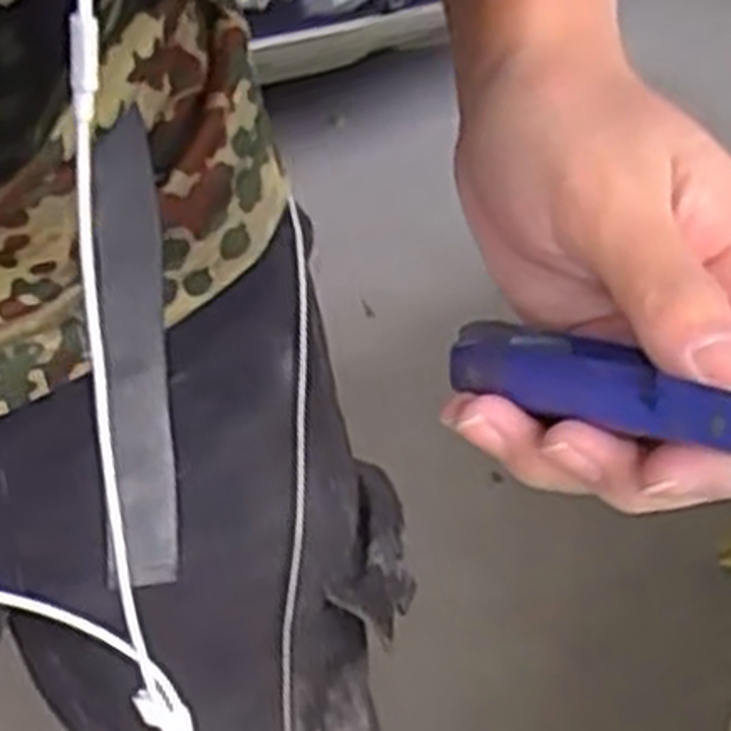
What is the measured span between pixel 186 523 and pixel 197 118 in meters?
0.184

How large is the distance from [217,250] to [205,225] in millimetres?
12

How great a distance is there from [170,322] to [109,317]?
0.126ft

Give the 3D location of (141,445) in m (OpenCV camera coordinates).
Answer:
(-0.099, 0.035, 0.558)

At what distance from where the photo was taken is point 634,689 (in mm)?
1417

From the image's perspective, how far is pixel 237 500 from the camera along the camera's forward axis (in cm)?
59.3

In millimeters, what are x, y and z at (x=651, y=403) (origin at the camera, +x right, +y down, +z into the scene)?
(61, 8, 270)

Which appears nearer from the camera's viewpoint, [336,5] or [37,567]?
[37,567]

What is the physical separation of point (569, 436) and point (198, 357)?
0.305 m

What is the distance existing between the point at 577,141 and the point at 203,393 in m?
0.310

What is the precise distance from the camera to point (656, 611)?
151.5cm

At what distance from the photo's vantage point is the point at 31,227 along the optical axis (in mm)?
487

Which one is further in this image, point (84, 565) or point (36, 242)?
point (84, 565)

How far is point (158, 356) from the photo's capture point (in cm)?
54.7

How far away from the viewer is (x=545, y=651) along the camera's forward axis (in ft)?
4.697

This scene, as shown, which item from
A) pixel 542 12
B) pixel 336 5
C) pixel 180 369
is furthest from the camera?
pixel 336 5

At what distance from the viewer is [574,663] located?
4.701 ft

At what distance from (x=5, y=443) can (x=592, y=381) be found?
1.014 ft

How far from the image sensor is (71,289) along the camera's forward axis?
512mm

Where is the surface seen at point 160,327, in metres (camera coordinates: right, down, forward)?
(-0.088, -0.016, 0.543)

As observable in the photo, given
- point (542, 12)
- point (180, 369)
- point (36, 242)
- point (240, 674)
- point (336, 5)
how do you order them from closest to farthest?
point (542, 12), point (36, 242), point (180, 369), point (240, 674), point (336, 5)

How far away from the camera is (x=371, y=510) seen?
0.702 meters

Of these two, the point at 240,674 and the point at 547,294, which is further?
the point at 240,674
